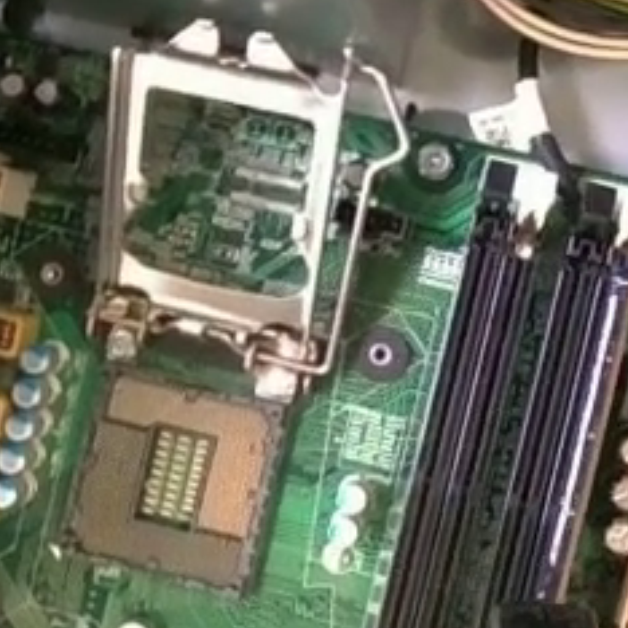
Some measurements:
The open processor socket near x=178, y=473 is approximately 41 mm in width.
